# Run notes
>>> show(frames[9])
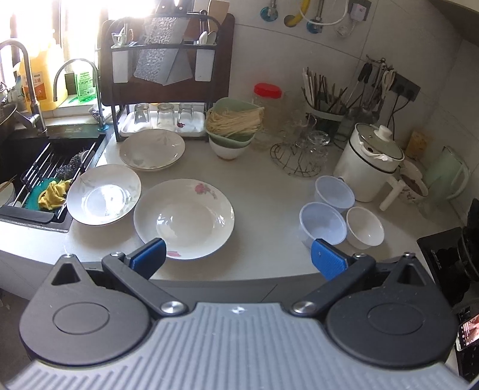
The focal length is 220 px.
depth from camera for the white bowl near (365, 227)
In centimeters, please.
Roughly 52.4 cm.
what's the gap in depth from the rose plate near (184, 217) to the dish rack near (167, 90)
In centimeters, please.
Roughly 13.5 cm.
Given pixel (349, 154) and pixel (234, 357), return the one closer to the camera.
Pixel (234, 357).
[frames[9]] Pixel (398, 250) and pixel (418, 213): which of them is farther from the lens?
Pixel (418, 213).
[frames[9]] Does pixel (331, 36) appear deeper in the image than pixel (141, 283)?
Yep.
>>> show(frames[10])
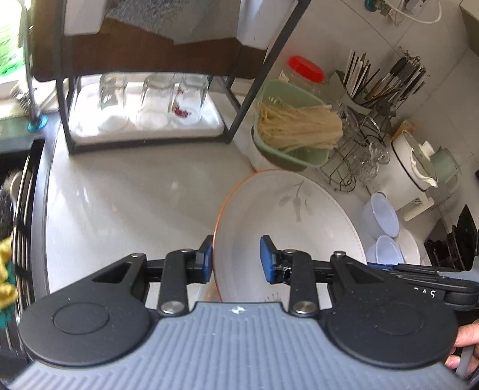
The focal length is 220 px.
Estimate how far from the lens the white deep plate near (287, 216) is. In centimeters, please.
Roughly 21.4 cm.
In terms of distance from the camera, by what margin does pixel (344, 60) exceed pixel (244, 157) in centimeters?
Roughly 8.5 cm.
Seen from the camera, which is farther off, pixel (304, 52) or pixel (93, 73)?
Pixel (304, 52).
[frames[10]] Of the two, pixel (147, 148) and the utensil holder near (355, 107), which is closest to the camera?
Pixel (147, 148).
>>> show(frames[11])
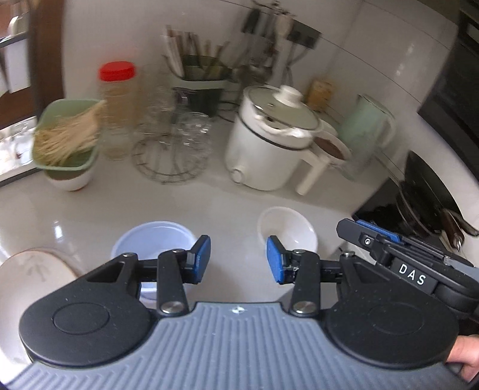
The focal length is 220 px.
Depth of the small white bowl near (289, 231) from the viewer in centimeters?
Roughly 44.1 cm.
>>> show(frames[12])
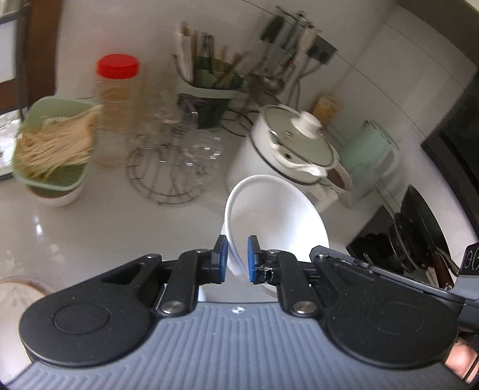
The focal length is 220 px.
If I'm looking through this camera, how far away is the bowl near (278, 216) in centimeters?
Roughly 22.2 cm.
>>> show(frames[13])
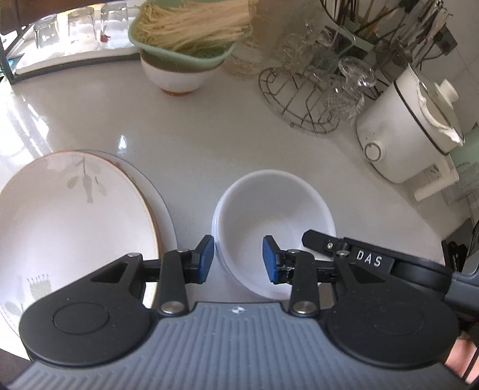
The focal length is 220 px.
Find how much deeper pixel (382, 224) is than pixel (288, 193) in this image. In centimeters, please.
Roughly 10.8 cm.
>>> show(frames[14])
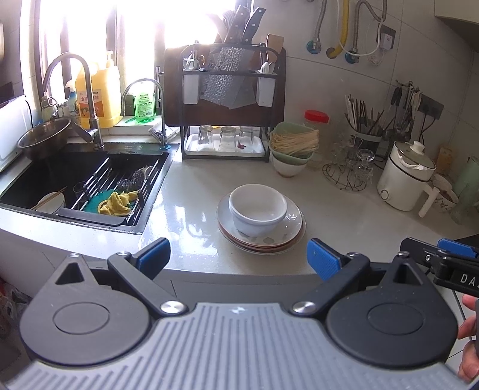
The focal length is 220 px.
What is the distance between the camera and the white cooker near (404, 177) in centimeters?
Roughly 55.2 cm.
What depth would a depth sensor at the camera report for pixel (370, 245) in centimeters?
Roughly 48.6 cm.
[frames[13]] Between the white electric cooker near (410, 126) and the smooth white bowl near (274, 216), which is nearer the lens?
The smooth white bowl.
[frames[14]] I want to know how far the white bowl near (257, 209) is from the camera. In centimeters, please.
Roughly 50.2 cm.
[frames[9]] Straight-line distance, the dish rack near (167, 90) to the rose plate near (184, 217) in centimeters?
Roughly 38.6 cm.
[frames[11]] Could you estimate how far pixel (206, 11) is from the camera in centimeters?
Roughly 45.4 cm.
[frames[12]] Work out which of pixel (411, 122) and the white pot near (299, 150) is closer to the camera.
The white pot near (299, 150).
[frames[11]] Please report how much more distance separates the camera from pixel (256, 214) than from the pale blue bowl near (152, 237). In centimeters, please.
Roughly 14.5 cm.
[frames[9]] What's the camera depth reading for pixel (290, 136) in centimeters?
Roughly 66.4 cm.
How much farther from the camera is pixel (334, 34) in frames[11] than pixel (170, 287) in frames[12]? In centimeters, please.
69.8 cm.
